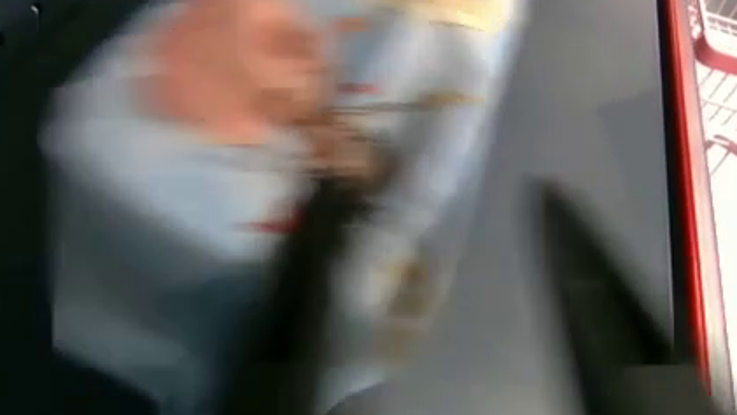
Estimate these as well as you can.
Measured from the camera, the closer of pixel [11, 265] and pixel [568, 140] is pixel [11, 265].
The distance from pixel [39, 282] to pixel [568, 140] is 226mm.
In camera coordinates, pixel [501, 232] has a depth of 230mm.
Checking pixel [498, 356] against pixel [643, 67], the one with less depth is pixel [498, 356].
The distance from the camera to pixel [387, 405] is 182mm.
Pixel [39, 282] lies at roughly 196mm from the camera.
